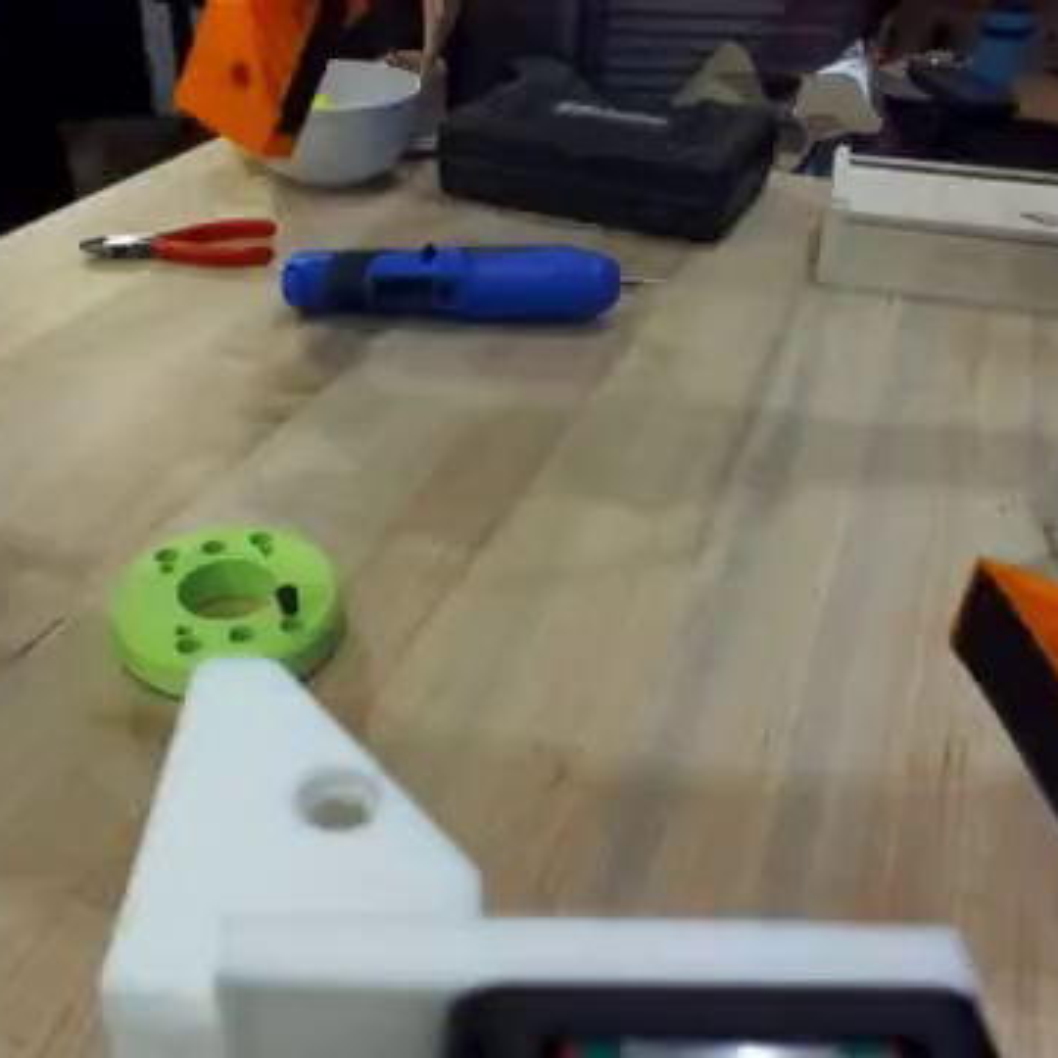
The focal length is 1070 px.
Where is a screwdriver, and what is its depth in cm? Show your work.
Position in the image: (454, 286)
Edges: (280, 285), (621, 285)
Apparent size = 621 - 280 = 341 px
Real size ≈ 20.6 cm
Distance = focal length · real size / apparent size = 1070 · 20.6 / 341 = 64.6 cm
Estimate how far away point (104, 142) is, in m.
2.06
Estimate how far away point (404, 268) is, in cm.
64.4
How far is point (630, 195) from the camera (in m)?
0.78
